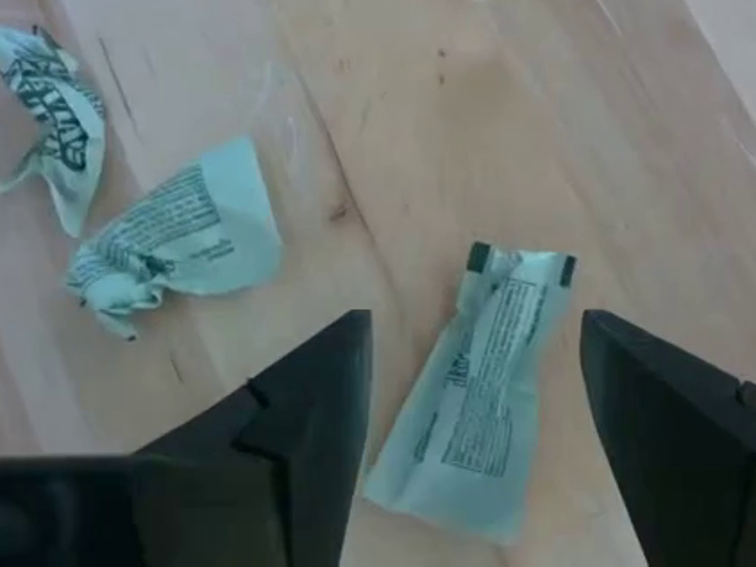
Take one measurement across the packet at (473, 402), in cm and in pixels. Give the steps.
Real size ~ 5.9 cm
Edges: (438, 523), (519, 250)
Size in the image = sqrt((519 - 438)**2 + (523 - 250)**2) = 285 px
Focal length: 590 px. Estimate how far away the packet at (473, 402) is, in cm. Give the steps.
Depth = focal length * real size / size in the image = 590 * 5.9 / 285 = 12.2 cm
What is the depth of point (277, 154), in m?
0.134
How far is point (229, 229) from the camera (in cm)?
12.6
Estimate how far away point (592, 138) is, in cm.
13.0
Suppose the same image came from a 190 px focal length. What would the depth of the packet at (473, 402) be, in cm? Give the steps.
Depth = focal length * real size / size in the image = 190 * 5.9 / 285 = 3.9 cm
